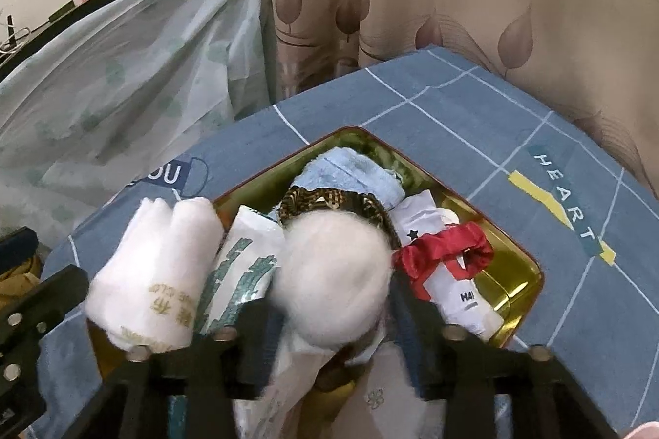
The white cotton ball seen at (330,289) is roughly 38 millimeters across.
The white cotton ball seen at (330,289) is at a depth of 93 millimeters.
